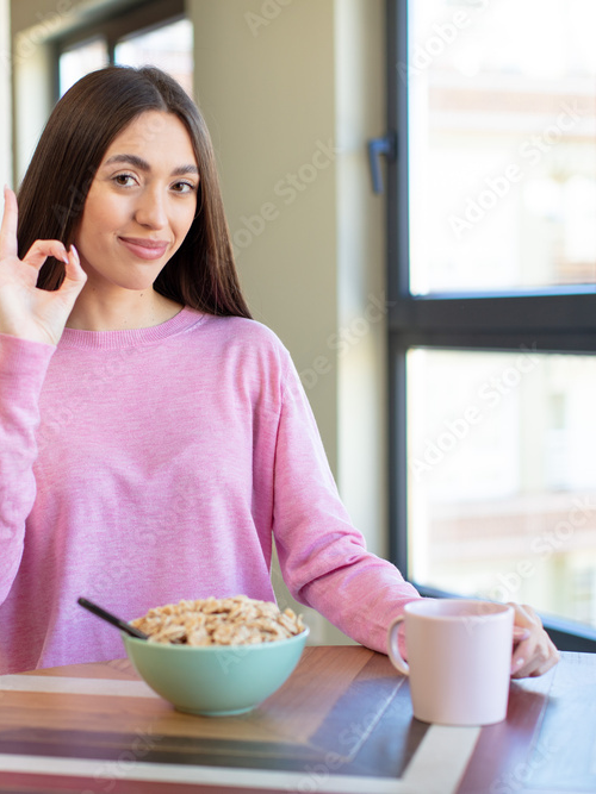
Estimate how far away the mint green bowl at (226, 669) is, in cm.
99.0
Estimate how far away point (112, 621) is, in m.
1.045
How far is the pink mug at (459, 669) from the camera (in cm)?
98.3
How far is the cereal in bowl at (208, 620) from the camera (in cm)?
103.4
